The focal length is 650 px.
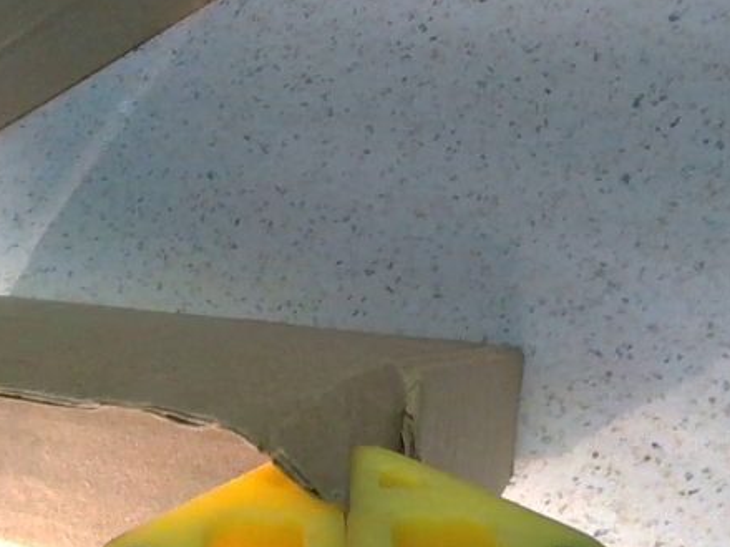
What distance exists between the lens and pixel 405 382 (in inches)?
4.24

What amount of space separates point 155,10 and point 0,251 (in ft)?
0.527

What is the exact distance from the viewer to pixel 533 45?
27.3 cm

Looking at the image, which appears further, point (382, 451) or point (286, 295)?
point (286, 295)

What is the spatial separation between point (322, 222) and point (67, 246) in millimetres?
149

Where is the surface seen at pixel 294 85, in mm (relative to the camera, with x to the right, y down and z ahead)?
(-34, -91, 308)

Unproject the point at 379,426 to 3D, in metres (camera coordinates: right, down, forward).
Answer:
(0.002, 0.023, 0.098)

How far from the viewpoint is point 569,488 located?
0.820 feet

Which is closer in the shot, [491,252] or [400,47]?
[491,252]

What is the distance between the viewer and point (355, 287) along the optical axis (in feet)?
0.941

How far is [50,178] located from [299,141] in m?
0.153

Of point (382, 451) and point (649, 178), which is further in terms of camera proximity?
point (649, 178)

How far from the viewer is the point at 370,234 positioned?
0.287 metres

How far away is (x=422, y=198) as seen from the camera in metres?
0.281

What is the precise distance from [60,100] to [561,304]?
0.954ft

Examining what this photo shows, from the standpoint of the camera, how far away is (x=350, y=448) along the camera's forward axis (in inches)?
3.44

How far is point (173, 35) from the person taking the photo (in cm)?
33.6
